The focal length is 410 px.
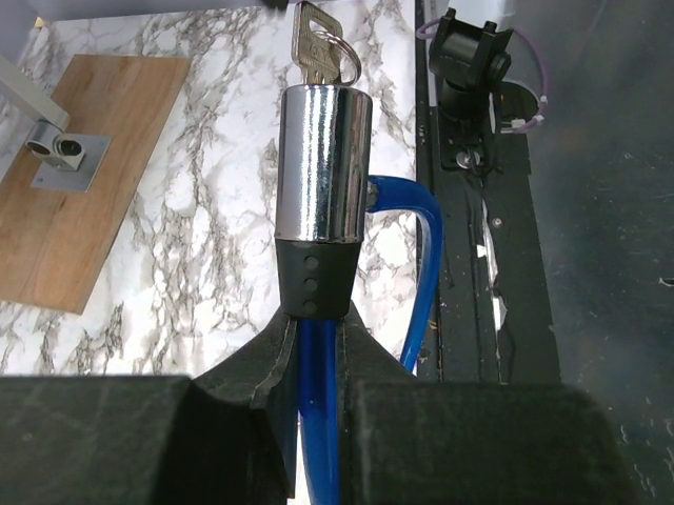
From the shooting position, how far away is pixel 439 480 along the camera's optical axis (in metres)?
0.03

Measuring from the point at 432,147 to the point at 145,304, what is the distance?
434mm

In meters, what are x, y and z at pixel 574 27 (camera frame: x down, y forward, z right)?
(-0.350, 0.620, 0.357)

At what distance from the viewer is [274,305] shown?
1.661 feet

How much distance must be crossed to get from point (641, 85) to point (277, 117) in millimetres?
516

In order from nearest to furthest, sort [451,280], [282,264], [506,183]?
[282,264], [451,280], [506,183]

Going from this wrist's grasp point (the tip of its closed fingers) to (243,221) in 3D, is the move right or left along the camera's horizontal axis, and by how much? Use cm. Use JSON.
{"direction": "left", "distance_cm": 12.4}

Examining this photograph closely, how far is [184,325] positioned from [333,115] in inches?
18.46

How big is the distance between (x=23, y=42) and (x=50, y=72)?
120mm

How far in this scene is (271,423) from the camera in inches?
2.60

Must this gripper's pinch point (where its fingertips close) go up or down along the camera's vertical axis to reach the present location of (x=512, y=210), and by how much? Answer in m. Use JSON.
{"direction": "up", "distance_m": 0.077}

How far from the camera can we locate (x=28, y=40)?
77.3cm

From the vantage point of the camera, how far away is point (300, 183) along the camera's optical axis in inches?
4.06

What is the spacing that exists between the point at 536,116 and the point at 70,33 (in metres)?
0.83

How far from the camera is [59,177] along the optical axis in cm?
60.9

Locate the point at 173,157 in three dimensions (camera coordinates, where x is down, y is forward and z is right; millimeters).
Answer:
(-151, 618, -251)

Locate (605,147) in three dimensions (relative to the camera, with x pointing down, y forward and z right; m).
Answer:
(-0.144, 0.535, 0.347)

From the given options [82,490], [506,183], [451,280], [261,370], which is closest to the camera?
[82,490]

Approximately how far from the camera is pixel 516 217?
512 millimetres

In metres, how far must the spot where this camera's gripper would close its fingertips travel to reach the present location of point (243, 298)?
0.39

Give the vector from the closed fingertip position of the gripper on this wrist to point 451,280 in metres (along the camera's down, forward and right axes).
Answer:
(0.009, 0.344, 0.140)

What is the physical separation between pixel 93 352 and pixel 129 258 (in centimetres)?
12.9

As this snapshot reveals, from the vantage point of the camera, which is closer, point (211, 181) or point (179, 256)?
point (179, 256)

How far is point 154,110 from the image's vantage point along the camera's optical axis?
647 millimetres

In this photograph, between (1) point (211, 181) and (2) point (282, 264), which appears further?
(1) point (211, 181)

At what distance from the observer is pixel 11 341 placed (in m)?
0.53
